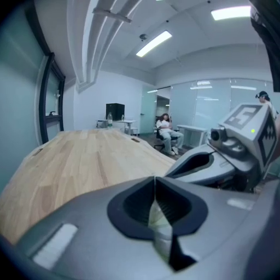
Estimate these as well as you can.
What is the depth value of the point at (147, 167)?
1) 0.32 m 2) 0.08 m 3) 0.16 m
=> 1) 0.32 m
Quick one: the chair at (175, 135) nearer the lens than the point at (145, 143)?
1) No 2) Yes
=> 1) No
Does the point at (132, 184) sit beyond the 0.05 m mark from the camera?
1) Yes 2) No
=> 1) Yes
